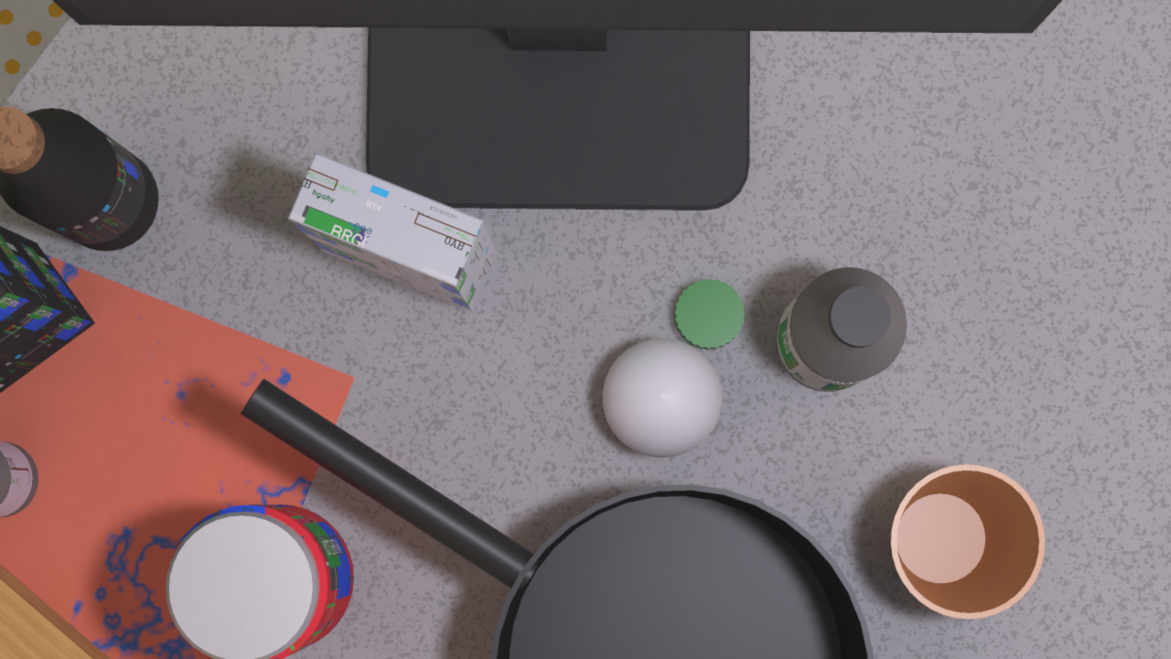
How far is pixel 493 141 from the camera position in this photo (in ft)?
4.391

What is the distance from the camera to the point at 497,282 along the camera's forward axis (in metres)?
1.343

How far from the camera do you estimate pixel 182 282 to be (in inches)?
52.90

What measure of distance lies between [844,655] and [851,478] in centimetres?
10.2

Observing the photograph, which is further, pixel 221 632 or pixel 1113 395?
pixel 1113 395

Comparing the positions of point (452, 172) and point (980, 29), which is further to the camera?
point (452, 172)

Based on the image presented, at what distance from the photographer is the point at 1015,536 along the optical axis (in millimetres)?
1270

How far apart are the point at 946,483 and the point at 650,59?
0.295 m

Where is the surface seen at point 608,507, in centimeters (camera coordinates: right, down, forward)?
(1.3, 9.6, 126.3)

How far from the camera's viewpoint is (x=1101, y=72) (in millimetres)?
1349

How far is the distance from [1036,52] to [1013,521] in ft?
0.912

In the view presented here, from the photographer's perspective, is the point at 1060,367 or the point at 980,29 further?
the point at 1060,367

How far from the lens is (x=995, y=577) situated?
50.35 inches

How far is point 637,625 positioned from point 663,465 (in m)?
0.092

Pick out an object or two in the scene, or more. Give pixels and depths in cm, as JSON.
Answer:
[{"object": "cup", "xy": [968, 541], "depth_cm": 132.6}, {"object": "cap", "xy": [709, 314], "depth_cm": 132.4}]

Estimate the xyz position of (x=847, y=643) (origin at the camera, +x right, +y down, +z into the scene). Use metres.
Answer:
(0.145, 0.173, 1.288)

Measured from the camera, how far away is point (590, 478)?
52.52 inches

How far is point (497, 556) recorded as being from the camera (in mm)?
1214
